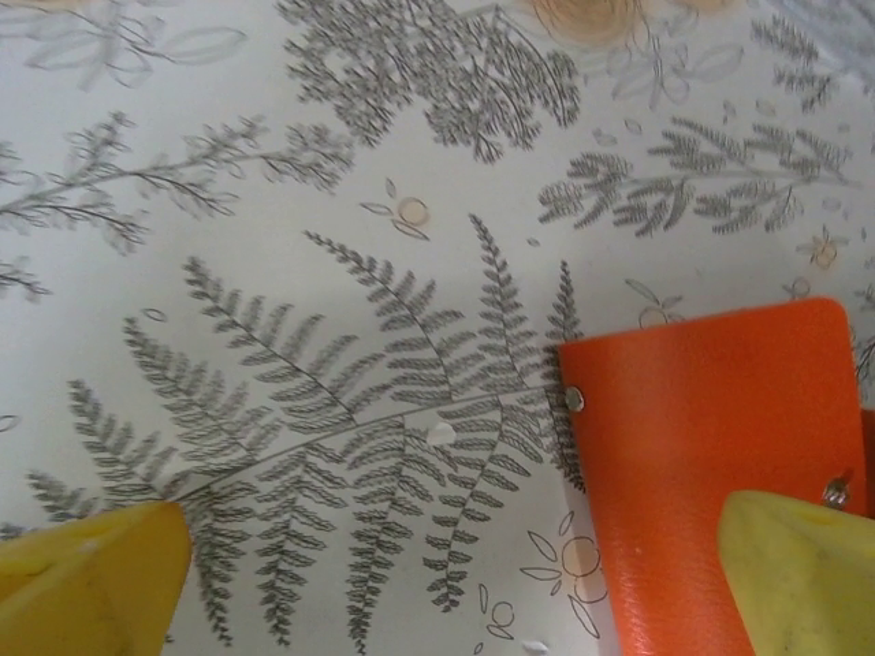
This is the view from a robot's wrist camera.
[request] How far am I from the holder @ (711, 451), measured at the fingertips? Answer in cm. A rough figure will do. Say it as you would aloud.
[reply] seven centimetres
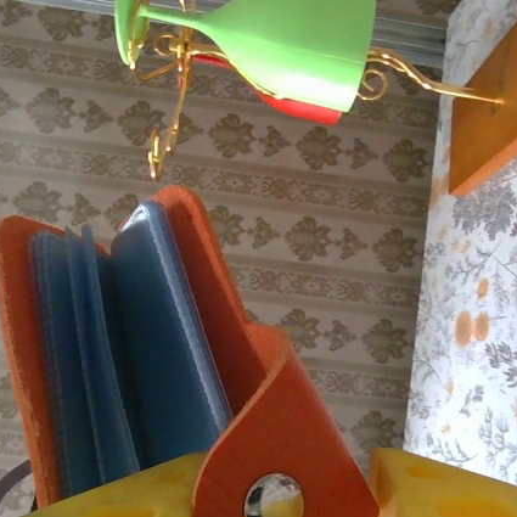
[request] How far am I from the green goblet @ (262, 43), measured at the fingertips? Answer in cm. A rough figure will do. Say it as you would aloud.
[reply] thirty-one centimetres
